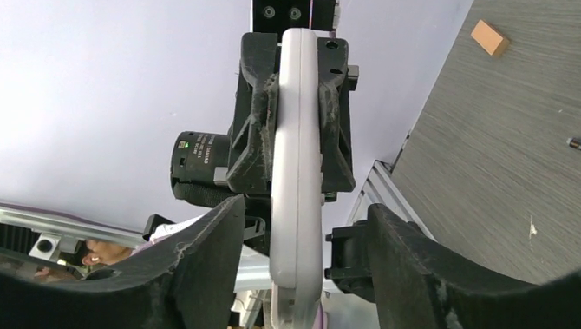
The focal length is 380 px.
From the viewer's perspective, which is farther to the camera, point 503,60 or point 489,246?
point 503,60

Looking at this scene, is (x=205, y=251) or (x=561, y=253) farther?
(x=561, y=253)

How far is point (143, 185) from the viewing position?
2.438ft

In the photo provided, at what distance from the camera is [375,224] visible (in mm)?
129

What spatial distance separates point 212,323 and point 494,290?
0.08 metres

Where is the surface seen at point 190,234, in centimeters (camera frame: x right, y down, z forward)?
(-2.8, 2.0, 10.6)

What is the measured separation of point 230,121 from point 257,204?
1.280 ft

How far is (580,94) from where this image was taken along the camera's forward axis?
356 mm

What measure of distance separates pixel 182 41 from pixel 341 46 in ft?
1.55

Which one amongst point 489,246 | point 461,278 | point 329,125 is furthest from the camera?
point 489,246

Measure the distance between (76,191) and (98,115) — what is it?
167mm

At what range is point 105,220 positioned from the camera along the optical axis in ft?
2.53

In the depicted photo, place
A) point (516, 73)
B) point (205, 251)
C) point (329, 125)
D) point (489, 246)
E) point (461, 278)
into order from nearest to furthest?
point (461, 278) < point (205, 251) < point (329, 125) < point (489, 246) < point (516, 73)

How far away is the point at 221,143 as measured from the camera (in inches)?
11.95

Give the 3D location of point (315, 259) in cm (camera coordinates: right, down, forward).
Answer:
(0.7, 2.7, 10.8)

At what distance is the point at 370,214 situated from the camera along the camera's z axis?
0.447 feet

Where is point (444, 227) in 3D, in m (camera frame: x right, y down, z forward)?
(0.213, 0.088, 0.507)

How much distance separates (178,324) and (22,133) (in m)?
0.76

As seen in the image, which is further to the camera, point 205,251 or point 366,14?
point 366,14

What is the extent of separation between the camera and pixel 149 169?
28.71 inches

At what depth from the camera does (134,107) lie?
676 millimetres

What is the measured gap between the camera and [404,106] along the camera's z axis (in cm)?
70.8

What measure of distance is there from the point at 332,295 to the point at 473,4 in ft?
2.01
